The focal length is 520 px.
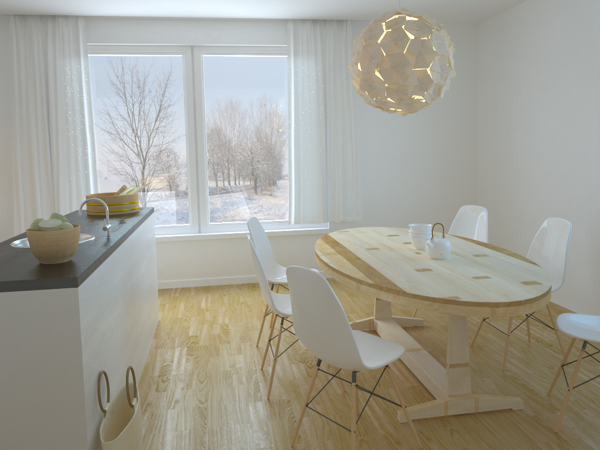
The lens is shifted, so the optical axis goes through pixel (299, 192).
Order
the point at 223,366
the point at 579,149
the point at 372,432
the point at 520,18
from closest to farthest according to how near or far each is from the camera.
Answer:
the point at 372,432 → the point at 223,366 → the point at 579,149 → the point at 520,18

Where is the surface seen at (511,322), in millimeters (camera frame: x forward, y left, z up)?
(3257, -1327, -818)

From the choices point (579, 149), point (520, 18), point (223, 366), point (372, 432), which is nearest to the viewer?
point (372, 432)

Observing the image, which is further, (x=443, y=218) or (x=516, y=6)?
(x=443, y=218)

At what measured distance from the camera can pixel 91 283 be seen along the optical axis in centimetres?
209

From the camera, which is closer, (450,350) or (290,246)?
(450,350)

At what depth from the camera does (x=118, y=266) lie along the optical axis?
2.65 m

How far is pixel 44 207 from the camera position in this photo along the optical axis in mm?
4994

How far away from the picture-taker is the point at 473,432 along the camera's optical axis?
2521 millimetres

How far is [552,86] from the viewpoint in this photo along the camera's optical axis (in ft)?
14.6

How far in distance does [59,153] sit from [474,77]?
4.37 meters

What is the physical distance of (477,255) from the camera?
313 centimetres

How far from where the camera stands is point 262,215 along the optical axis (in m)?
5.53

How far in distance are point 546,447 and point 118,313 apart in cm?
214

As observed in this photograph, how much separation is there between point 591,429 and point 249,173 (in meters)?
3.78

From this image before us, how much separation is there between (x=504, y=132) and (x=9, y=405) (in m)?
4.75

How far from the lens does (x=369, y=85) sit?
10.0 ft

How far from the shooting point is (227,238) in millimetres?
5345

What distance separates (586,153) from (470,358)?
6.30 feet

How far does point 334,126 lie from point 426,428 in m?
3.40

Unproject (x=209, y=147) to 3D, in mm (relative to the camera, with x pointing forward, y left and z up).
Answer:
(5383, 940, 460)

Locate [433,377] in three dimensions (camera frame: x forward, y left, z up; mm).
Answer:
(2923, -755, -1041)
